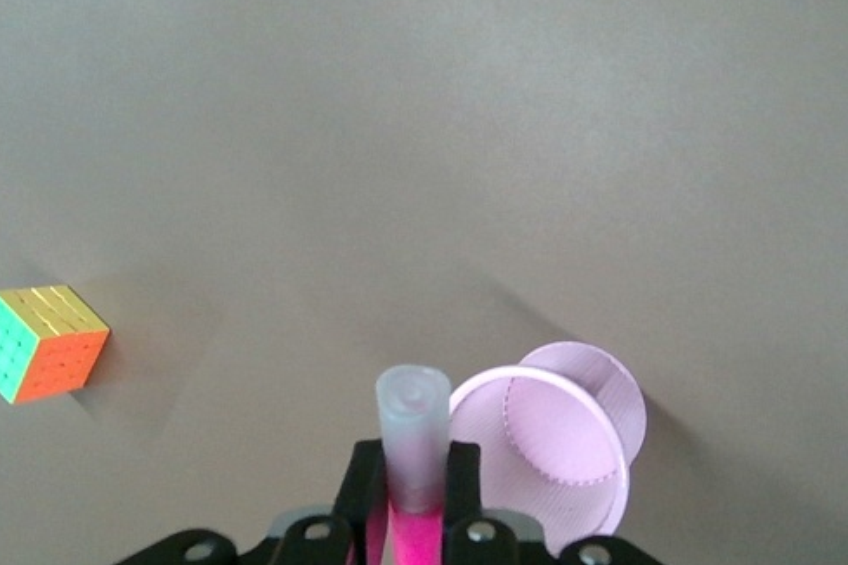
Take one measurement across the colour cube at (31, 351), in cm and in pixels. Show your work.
True size ≈ 9.3 cm
Opposite edges: (7, 400), (64, 286)
Apparent size = √((64 - 7)² + (400 - 286)²) = 127 px
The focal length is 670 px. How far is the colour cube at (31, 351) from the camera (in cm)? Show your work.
Depth = focal length × true size / apparent size = 670 × 9.3 / 127 = 49.1 cm
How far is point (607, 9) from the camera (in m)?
0.366
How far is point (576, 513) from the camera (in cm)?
33.4
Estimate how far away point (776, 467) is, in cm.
34.2
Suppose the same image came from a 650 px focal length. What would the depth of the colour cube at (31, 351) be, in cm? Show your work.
Depth = focal length × true size / apparent size = 650 × 9.3 / 127 = 47.6 cm
